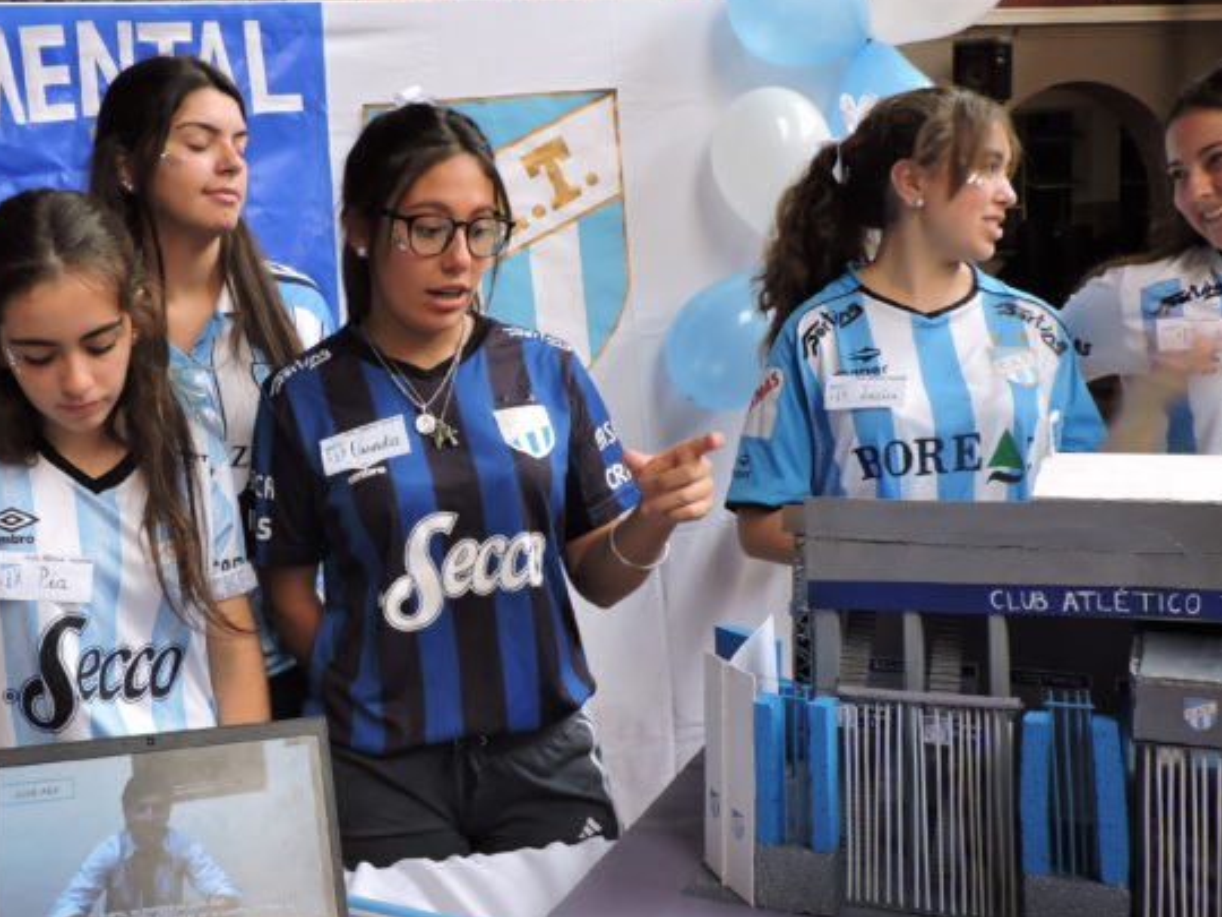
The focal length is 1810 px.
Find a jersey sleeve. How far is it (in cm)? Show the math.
Pixel: (284, 485)
Edge pixels: (274, 379), (290, 564)
Apparent span = √((290 − 274)² + (564 − 379)²) = 186 px
Real span ≈ 19.1 cm
Distance = focal length × real span ÷ apparent span = 1810 × 19.1 ÷ 186 = 185.9 cm
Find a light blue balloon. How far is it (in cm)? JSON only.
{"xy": [797, 1], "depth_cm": 277.7}
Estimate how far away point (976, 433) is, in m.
2.146
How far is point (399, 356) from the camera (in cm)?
186.1
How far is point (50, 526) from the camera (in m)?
1.721
